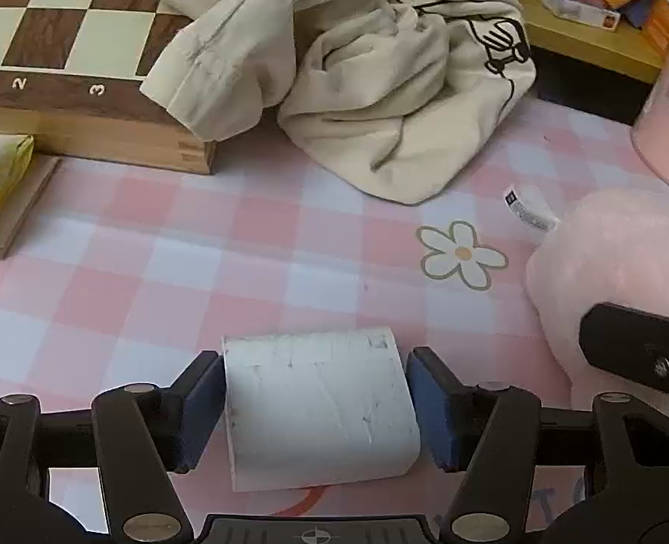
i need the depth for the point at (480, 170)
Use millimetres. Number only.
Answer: 274
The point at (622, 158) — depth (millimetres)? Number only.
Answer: 308
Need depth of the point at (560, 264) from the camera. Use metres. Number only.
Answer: 0.173
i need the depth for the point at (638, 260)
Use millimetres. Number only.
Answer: 150
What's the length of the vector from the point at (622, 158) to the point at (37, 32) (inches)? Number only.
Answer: 12.8
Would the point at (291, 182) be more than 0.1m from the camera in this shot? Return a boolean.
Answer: true
